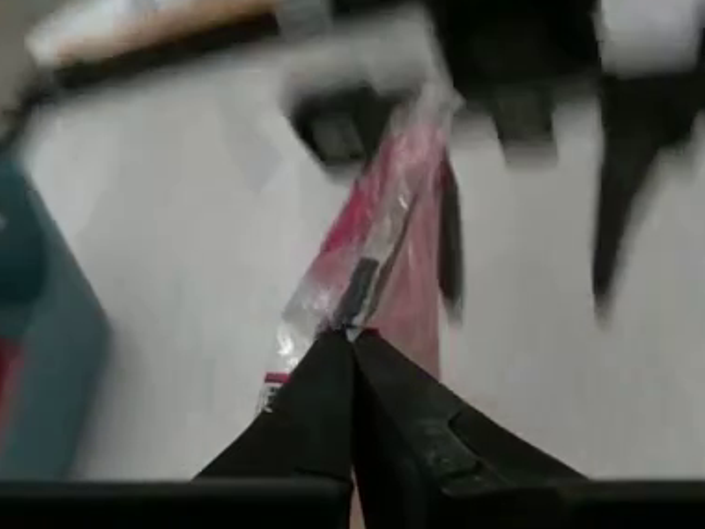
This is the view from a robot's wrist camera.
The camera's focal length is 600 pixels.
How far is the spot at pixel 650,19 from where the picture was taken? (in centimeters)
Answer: 46.0 centimeters
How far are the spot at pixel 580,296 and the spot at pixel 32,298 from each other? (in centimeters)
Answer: 35.1 centimeters
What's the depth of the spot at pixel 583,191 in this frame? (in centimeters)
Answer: 37.2 centimeters
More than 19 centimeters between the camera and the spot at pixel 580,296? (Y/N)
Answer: Y
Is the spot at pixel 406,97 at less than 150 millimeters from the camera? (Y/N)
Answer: N
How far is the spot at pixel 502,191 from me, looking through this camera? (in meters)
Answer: 0.386 meters
